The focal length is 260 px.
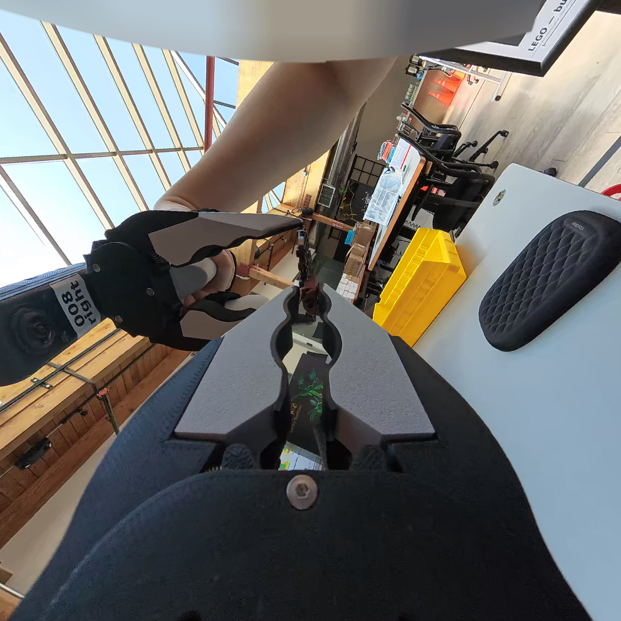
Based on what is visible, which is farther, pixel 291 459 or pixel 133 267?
pixel 291 459

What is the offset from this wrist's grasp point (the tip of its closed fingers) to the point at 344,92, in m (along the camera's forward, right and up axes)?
(0.103, 0.034, 0.200)

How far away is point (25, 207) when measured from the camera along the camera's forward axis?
3126mm

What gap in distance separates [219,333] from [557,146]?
2.532m

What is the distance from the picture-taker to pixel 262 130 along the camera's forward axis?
25.1 cm

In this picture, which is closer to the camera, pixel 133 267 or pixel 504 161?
pixel 133 267

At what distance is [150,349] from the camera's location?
13.822 feet

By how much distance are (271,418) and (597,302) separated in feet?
1.164

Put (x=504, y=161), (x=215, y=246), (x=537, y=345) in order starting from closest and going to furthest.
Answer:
(x=215, y=246) → (x=537, y=345) → (x=504, y=161)

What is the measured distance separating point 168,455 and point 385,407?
54 mm

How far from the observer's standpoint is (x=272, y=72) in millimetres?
246

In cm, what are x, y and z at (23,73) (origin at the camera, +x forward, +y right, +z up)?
(310.1, -342.1, 281.6)

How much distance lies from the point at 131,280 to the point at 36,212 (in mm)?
4676

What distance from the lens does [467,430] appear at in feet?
0.211

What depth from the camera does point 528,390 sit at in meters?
0.296

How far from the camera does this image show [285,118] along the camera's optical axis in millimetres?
251

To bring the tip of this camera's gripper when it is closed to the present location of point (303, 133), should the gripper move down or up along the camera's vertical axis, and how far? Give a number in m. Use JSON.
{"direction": "up", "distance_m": 0.164}

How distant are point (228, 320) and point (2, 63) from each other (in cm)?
528.4

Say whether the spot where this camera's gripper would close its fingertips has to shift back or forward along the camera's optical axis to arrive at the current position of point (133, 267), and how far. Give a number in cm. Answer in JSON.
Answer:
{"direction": "forward", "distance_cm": 2.7}

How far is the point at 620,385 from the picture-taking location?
0.701ft

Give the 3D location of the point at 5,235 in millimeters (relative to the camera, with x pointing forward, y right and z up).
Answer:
(3009, -3517, 861)

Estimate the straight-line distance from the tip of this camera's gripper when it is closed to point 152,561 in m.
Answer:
0.126

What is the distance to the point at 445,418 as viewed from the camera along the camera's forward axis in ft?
0.220

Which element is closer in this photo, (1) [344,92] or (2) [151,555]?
(2) [151,555]

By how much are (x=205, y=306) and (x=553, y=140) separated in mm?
2612

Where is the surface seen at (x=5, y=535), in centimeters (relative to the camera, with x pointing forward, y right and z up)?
(273.0, -319.7, -235.7)

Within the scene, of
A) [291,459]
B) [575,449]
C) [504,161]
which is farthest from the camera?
[504,161]
